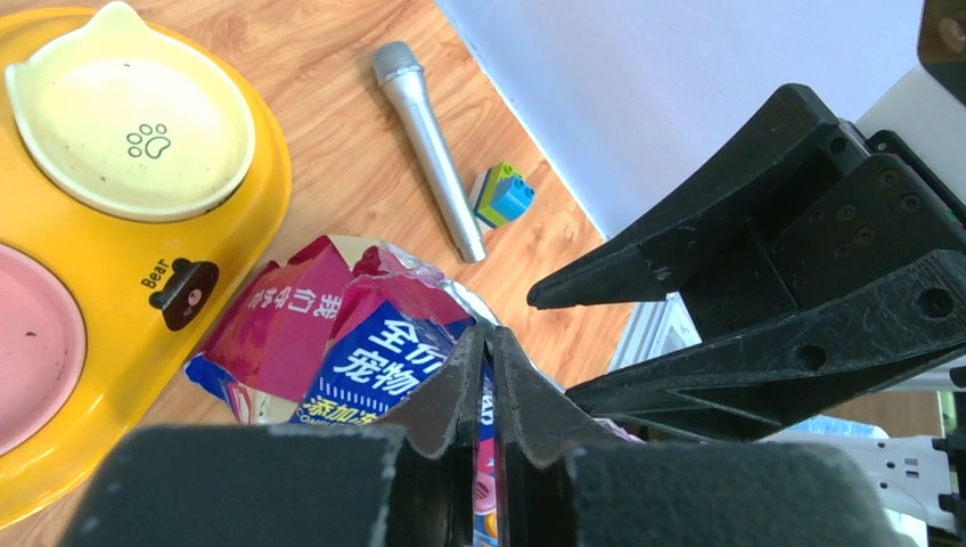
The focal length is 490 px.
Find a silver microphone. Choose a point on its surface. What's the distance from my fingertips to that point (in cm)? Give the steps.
Where the fingertips would meet: pixel (487, 336), depth ≈ 14.9 cm
Silver microphone: pixel (396, 67), depth ≈ 47.6 cm
Ahead = object depth - fingertip depth = 47.6 - 14.9 = 32.7 cm
Right of the fingertips ≈ -9.1 cm
Down from the fingertips ≈ -22.2 cm
Distance = √(ahead² + right² + down²) = √(32.7² + (-9.1)² + (-22.2)²) = 40.6 cm
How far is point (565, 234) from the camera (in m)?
0.664
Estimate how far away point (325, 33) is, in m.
0.476
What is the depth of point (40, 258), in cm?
28.1
